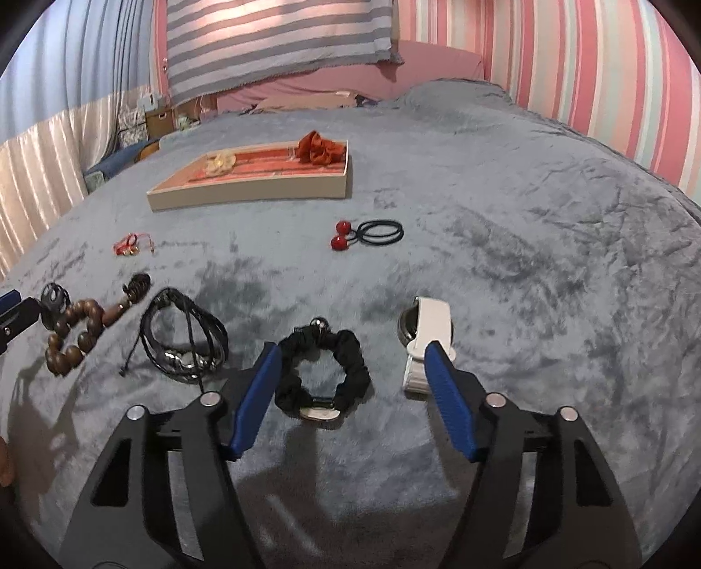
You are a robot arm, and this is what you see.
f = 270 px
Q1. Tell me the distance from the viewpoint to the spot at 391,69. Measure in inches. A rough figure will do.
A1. 56

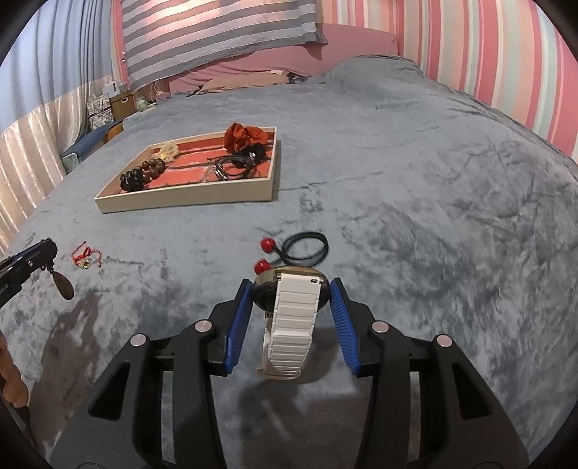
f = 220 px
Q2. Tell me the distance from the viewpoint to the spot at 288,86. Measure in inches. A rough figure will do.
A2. 46

